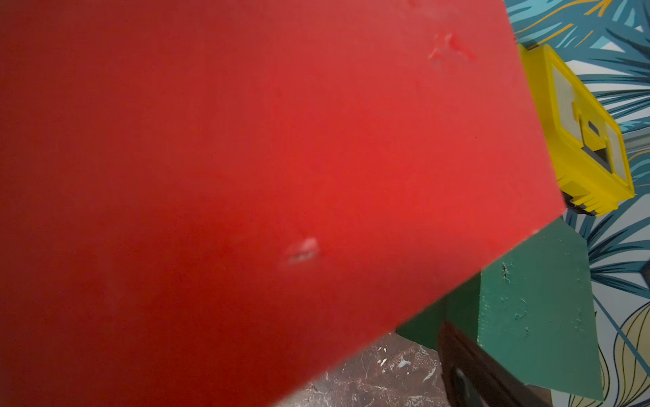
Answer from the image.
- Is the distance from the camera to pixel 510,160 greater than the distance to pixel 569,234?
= no
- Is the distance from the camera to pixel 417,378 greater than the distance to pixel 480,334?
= yes
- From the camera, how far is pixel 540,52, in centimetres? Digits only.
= 32.0
